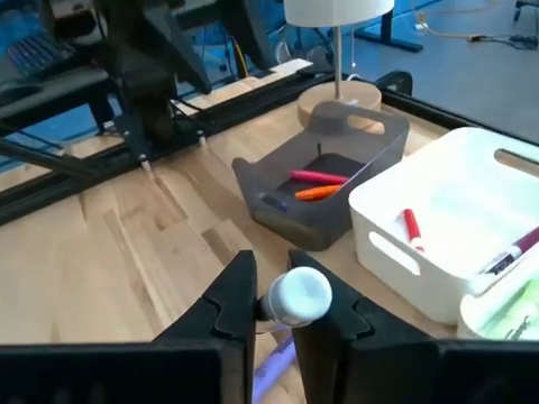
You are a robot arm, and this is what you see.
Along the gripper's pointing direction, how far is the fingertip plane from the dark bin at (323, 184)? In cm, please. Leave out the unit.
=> 38.2
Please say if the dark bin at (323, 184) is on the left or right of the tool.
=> right
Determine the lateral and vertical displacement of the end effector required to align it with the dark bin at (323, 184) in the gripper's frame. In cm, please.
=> 10.5 to the right / 9.6 down
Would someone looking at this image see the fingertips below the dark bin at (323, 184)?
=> yes
